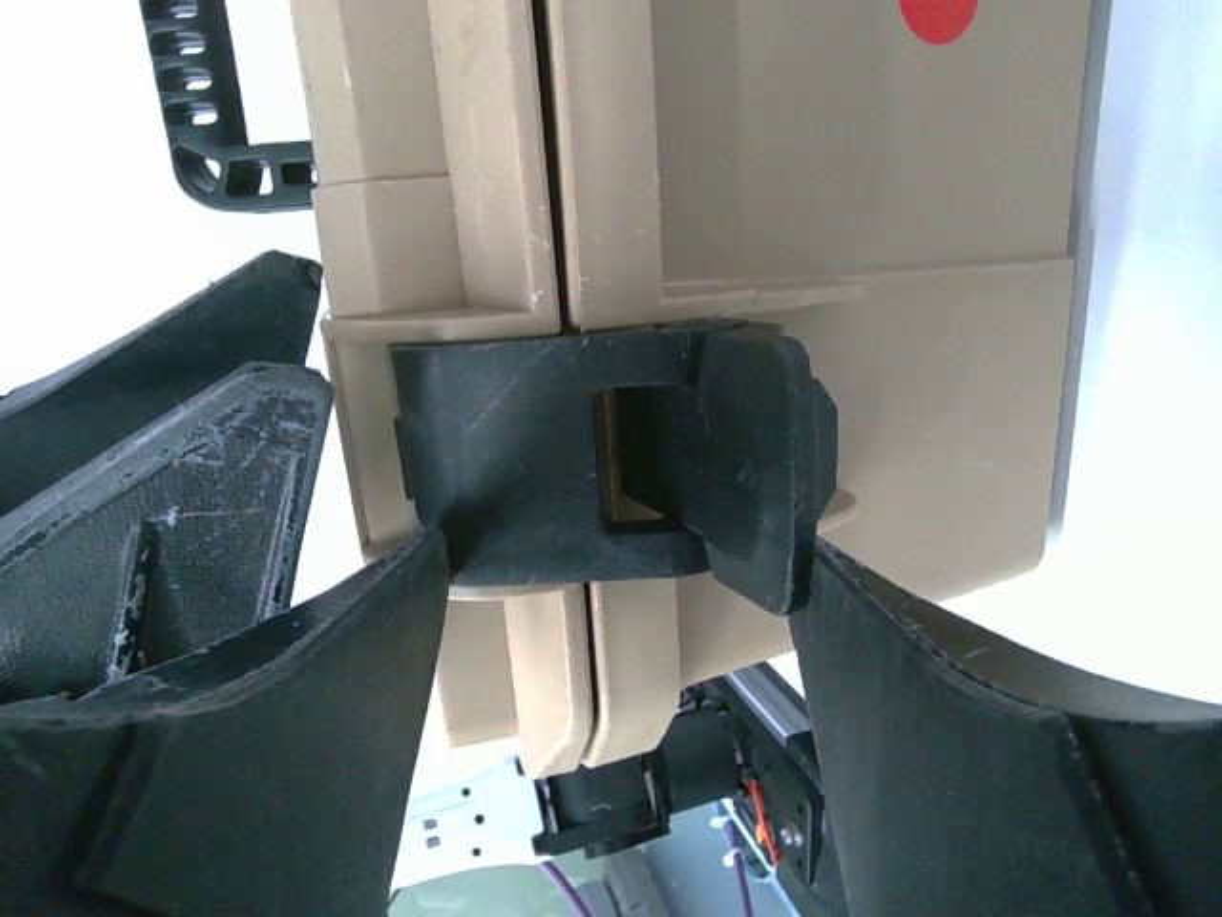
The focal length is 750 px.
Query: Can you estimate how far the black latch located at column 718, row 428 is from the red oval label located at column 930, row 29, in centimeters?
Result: 13.0 cm
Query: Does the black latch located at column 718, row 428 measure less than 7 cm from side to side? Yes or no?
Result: yes
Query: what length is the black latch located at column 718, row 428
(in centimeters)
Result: 8.6 cm
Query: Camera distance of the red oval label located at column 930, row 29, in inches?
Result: 7.4 in
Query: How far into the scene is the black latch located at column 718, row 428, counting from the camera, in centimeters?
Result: 14.0 cm
